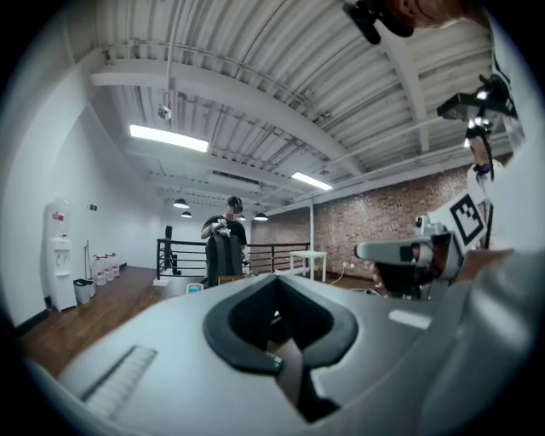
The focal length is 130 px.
The camera sees pixel (315, 208) at a depth of 15.1 ft.
From the camera's viewpoint, the farther of pixel (253, 180) and pixel (208, 159) is pixel (253, 180).
The camera's distance to pixel (347, 266) comes out to 10.7 ft.
The camera sees pixel (347, 220) at a depth of 11.5 ft.
Pixel (163, 196) appears at a camera distance of 15.0 ft.
Pixel (324, 179) appears at a camera distance of 13.0 ft.
Going straight from pixel (163, 196) to pixel (324, 179) covers 21.3 ft.
